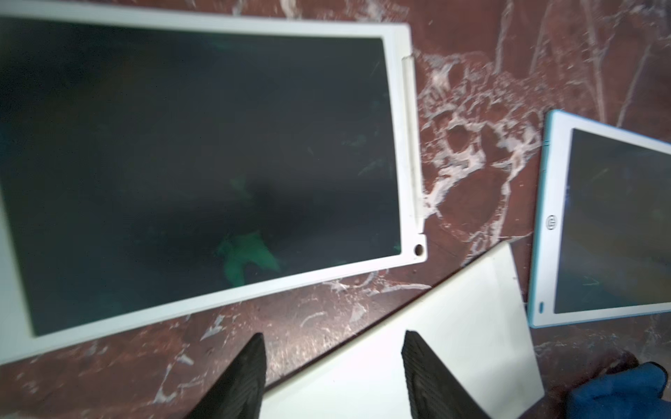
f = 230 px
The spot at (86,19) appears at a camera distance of 11.4 cm.
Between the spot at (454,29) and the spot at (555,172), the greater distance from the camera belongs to the spot at (555,172).
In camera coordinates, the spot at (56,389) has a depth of 12.0 cm.
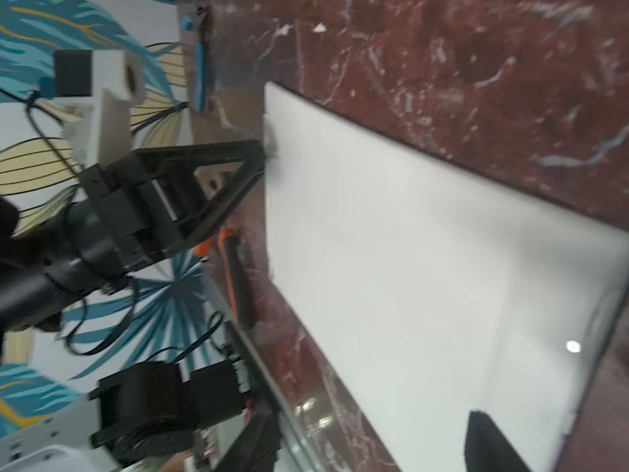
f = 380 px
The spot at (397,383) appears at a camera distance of 19.4 cm.
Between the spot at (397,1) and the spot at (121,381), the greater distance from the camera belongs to the spot at (121,381).
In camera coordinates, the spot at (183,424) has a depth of 43.1 cm.
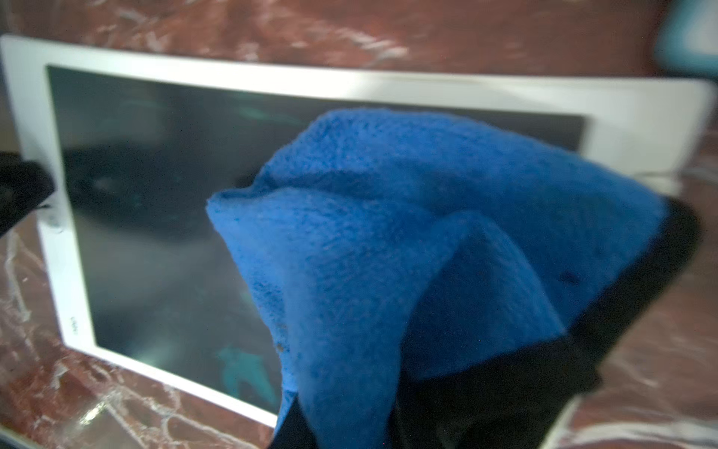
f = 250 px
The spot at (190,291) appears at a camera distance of 12.2 cm.
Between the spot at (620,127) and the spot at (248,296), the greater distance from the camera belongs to the spot at (248,296).
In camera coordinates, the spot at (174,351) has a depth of 13.6 cm.
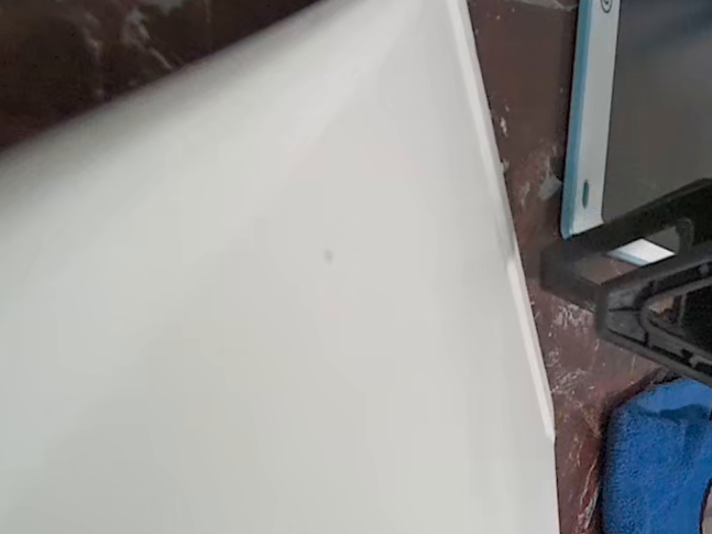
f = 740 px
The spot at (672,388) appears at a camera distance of 38.6 cm.
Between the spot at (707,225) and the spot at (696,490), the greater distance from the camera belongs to the spot at (696,490).
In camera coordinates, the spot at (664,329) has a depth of 20.1 cm.
